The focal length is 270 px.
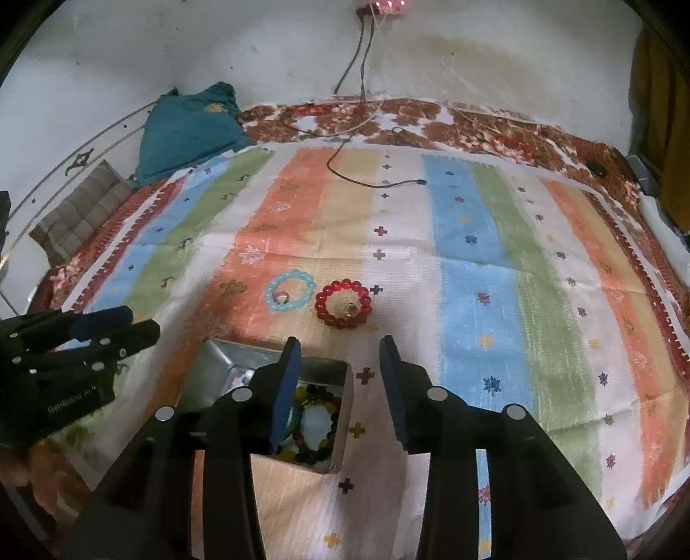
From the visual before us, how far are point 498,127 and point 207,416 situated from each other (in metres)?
0.979

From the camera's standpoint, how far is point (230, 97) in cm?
84.6

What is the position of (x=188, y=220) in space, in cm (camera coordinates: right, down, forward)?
(-32.0, -12.6, 46.6)

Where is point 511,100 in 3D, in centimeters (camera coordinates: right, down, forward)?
(61.3, -66.5, 65.4)

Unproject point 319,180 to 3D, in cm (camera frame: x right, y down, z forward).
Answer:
(-5.0, -20.7, 51.4)

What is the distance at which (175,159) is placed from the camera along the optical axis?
2.088ft

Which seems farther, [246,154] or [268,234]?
[246,154]

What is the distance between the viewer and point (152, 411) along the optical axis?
0.704ft

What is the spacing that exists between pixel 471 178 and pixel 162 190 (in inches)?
30.94

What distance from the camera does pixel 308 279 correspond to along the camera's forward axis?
1.140 feet

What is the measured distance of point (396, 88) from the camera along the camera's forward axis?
75.9 cm

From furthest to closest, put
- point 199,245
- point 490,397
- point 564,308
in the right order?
1. point 199,245
2. point 564,308
3. point 490,397

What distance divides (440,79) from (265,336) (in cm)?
97.3

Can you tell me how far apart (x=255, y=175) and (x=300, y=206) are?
197 millimetres

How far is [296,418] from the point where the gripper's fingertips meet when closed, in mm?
145

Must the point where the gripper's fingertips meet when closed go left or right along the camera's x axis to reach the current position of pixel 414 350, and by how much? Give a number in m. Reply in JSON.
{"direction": "right", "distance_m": 0.073}

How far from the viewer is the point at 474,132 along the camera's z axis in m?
0.664

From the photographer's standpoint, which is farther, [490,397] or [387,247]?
[387,247]

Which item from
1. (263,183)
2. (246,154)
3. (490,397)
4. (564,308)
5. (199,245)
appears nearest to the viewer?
(490,397)

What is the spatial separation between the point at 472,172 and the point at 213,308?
0.594 metres

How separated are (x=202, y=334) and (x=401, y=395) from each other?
28.2cm

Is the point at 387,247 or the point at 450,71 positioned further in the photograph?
the point at 450,71

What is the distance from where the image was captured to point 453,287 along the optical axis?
0.315m

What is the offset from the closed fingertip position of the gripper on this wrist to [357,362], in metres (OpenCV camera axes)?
(0.013, 0.048, 0.141)

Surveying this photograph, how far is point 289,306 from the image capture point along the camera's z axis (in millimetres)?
321

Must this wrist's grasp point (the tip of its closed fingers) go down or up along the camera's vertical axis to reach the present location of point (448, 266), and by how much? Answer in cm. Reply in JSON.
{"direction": "up", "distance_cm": 5.7}

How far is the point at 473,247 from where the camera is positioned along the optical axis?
14.33 inches
